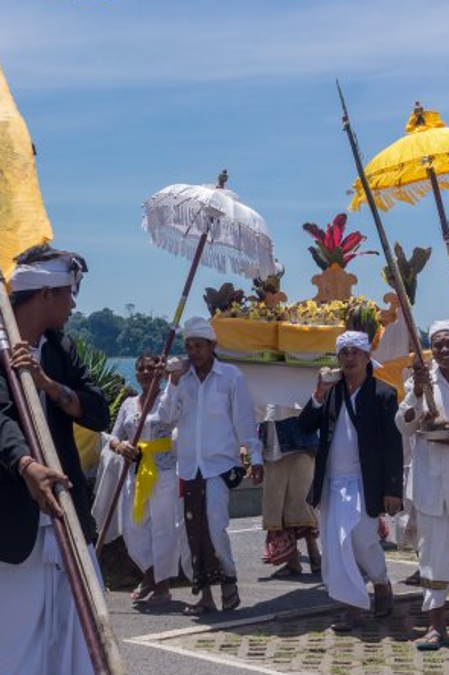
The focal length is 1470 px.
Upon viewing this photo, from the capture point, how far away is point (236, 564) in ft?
40.9

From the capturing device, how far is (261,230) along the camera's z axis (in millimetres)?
10606

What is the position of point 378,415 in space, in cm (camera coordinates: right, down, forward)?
(99, 51, 952)

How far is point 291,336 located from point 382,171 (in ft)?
8.02

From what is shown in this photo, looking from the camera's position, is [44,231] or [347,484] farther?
[347,484]

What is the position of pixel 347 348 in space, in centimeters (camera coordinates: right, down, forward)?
(80, 7, 960)

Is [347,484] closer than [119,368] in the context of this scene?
Yes

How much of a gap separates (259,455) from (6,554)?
5053 millimetres

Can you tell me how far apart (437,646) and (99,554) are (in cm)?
326

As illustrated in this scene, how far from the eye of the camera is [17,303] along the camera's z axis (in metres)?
5.79

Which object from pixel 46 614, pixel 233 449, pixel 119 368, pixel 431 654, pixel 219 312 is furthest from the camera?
pixel 119 368

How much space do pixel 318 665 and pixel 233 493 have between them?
8638 millimetres

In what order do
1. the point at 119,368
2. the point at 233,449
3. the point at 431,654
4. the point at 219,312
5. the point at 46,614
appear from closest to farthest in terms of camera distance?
1. the point at 46,614
2. the point at 431,654
3. the point at 233,449
4. the point at 219,312
5. the point at 119,368

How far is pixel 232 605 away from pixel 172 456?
1358 millimetres

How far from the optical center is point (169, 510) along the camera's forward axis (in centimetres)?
1088

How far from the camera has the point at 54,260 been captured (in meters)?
5.81

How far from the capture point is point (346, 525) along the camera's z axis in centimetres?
943

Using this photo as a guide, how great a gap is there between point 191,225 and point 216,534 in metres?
2.21

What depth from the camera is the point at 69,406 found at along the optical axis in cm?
566

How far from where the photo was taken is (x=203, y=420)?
1040 cm

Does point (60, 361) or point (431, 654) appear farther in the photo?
point (431, 654)

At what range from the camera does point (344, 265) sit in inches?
621

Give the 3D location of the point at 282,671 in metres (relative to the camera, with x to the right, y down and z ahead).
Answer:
(0.31, 1.79, 7.90)
